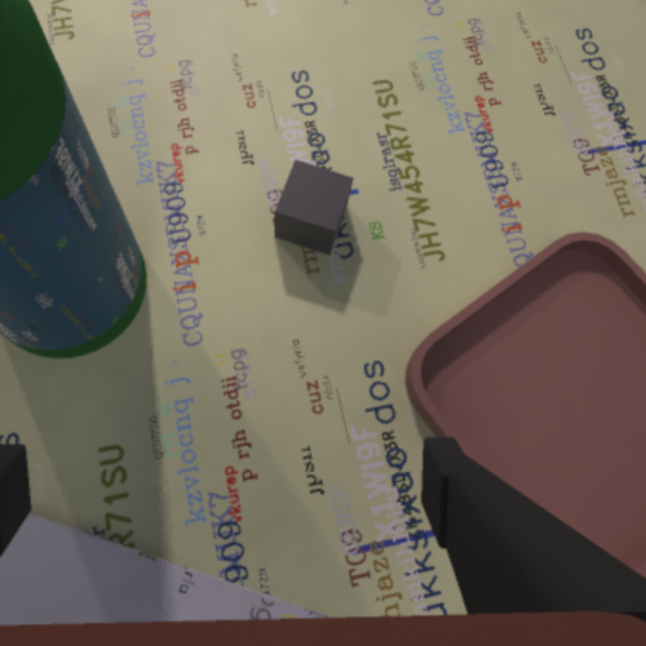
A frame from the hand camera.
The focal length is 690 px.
**Question:** Along the approach vector, what's the offset from the TCP to the tray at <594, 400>? Tell me briefly.
**Answer:** Looks like 13.9 cm.

**Question:** Along the approach vector, what's the offset from the TCP to the cube? Tell me briefly.
**Answer:** Looks like 16.0 cm.

**Question:** Along the approach vector, what's the offset from the TCP to the spot at <352, 68>? Tell me briefly.
**Answer:** Looks like 23.2 cm.

**Question:** how far is the cube off the gripper centerline, left or right? Tell me briefly.
**Answer:** My estimate is 2.6 cm to the right.

**Question:** Estimate how far the tray sits to the left or right of the gripper tips. Tell me briefly.
**Answer:** It's 14.4 cm to the right.

**Question:** What is the lateral distance, with direction, from the gripper tips to the spot at <352, 68>? Tell me briefly.
**Answer:** I'd say 5.0 cm to the right.

